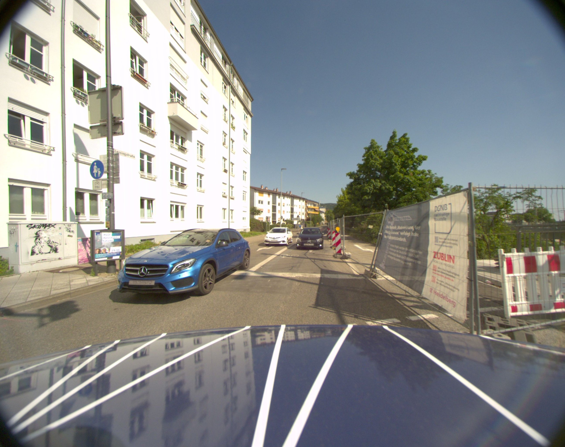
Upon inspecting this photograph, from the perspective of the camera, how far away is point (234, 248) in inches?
245

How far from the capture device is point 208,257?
4.80 m

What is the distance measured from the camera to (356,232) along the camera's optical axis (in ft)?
93.8

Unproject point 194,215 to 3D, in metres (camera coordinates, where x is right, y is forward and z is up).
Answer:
(-7.60, 17.00, 0.86)

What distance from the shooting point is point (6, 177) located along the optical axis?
6.90 meters

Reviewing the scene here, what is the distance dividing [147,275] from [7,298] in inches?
143

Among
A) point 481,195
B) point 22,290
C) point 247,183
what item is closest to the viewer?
point 22,290

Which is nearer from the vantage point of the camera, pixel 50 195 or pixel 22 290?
pixel 22 290

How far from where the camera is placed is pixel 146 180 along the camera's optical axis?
1248 centimetres

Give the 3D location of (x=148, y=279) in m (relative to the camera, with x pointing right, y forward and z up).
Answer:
(-2.55, 3.75, -1.02)

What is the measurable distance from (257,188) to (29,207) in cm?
6074

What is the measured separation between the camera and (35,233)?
5953 millimetres

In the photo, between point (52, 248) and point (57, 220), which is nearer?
point (52, 248)

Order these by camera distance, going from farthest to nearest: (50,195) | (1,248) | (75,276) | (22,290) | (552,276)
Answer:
(50,195) → (1,248) → (75,276) → (22,290) → (552,276)

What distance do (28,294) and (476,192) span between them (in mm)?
19014

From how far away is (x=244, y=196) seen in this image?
29.4 metres

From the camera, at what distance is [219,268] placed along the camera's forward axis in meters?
5.07

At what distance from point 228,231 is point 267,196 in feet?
155

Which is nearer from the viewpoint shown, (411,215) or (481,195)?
(411,215)

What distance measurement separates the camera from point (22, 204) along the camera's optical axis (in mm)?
7366

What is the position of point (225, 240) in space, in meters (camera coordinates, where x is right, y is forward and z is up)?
(-1.79, 6.14, -0.46)

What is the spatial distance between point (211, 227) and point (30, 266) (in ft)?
45.0

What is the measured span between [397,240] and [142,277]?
5.55 metres
